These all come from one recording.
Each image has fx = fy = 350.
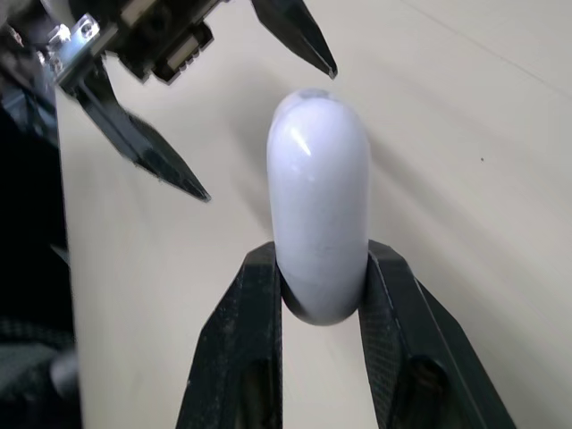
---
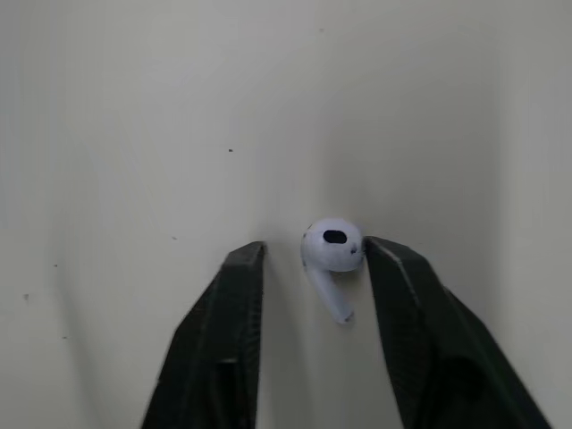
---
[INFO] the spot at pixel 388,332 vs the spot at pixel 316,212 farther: the spot at pixel 316,212
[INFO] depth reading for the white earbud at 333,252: 9cm
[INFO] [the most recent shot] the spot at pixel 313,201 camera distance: 10cm
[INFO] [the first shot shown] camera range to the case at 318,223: 7cm
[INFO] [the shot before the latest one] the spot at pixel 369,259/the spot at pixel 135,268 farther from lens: the spot at pixel 135,268
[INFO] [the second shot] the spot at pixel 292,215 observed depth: 10cm
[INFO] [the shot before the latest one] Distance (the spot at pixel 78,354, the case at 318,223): 26cm
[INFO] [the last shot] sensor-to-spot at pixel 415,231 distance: 10cm
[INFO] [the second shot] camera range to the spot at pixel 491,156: 10cm
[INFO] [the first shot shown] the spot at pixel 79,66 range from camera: 14cm
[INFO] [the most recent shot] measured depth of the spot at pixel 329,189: 10cm
